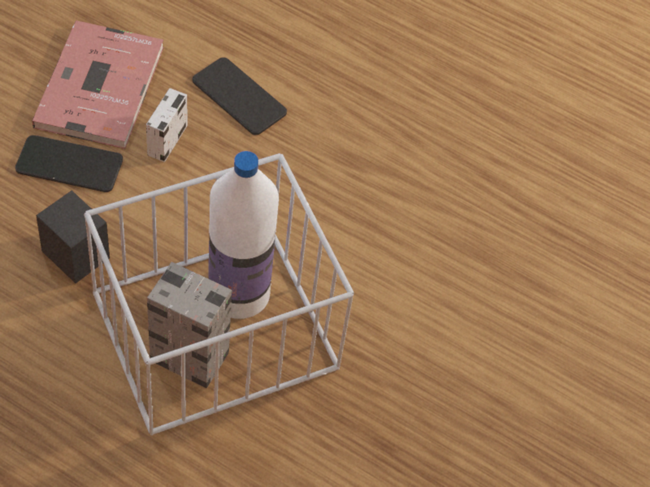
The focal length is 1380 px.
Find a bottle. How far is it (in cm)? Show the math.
Pixel: (243, 234)
Edges: (209, 234), (274, 235)
Size in pixels = √((274 - 209)² + (235 - 234)²) = 65 px
Actual size ≈ 8.6 cm
Distance = focal length × actual size / size in pixels = 1380 × 8.6 / 65 = 182.6 cm
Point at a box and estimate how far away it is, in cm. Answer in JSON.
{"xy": [188, 321], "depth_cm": 174.9}
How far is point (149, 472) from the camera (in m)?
1.800
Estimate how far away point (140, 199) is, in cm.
179.7
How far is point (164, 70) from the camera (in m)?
2.179
